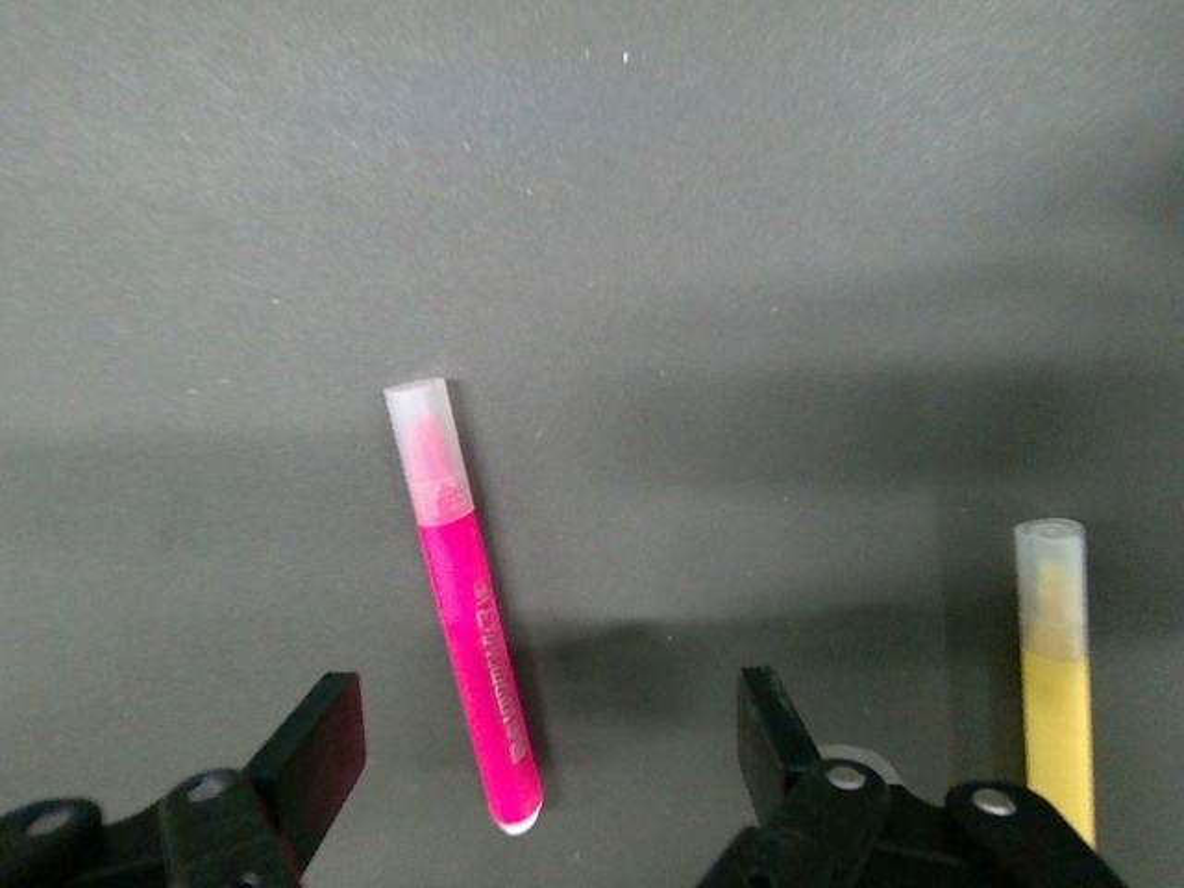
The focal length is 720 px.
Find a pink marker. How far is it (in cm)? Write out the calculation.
Location: (420, 411)
Edge pixels: (439, 615), (494, 601)
Size in pixels = √((494 - 439)² + (615 - 601)²) = 57 px
Real size ≈ 1.5 cm
Distance = focal length · real size / size in pixels = 720 · 1.5 / 57 = 18.9 cm
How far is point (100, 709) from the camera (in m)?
0.21
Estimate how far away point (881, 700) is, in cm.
20.5
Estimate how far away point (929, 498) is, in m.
0.19
